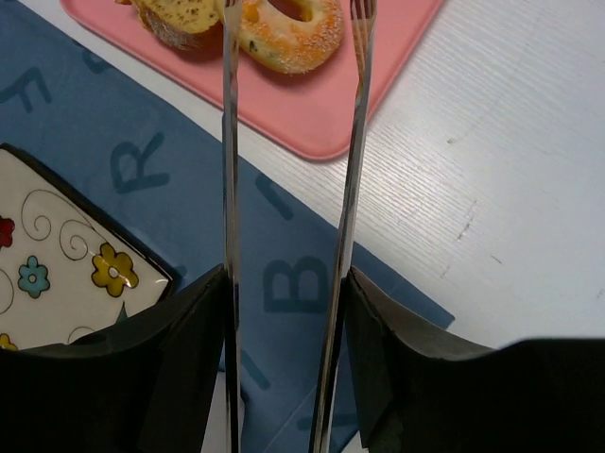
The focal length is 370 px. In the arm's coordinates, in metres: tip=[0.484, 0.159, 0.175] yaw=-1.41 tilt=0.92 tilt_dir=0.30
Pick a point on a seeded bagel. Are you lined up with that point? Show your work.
Seeded bagel: pixel (284, 34)
Spot straight below the gripper: (326, 257)
Error right in the picture ≈ -0.025 m
Error up in the picture ≈ 0.153 m
Picture right, in the arm's axes = (cos(yaw), sin(yaw)) = (cos(-1.41), sin(-1.41)) = (0.160, -0.987)
Picture up, in the arm's axes = (-sin(yaw), cos(yaw)) = (0.987, 0.160)
Move = error right × picture right + error up × picture up = -0.025 × (0.160, -0.987) + 0.153 × (0.987, 0.160) = (0.147, 0.049) m
Goal = tip + move = (0.484, 0.159) + (0.147, 0.049) = (0.631, 0.208) m
Length of the move = √(0.147² + 0.049²) = 0.155 m
Lined up (within 0.02 m)? 0.155 ≥ 0.02, so no
